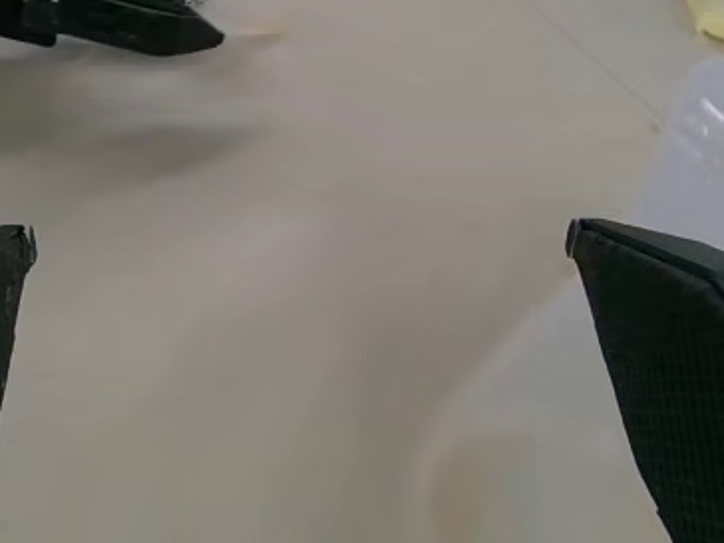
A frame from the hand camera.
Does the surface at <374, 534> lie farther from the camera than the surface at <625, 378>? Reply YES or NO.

YES

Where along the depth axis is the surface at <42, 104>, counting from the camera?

~0.347 meters

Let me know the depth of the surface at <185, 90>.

~0.377 meters

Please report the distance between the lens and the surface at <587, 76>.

~0.481 meters

